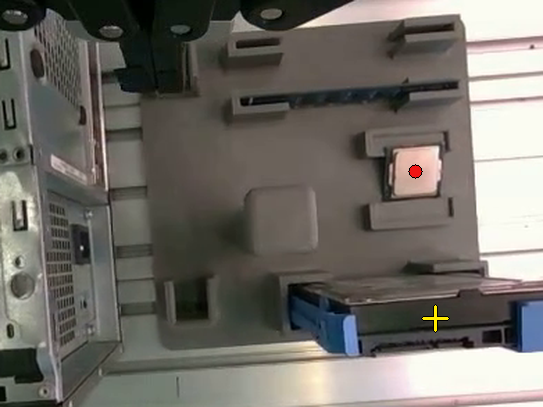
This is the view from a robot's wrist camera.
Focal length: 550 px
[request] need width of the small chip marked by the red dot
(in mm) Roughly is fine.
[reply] 34 mm
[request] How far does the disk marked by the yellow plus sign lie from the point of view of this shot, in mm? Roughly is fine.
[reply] 221 mm
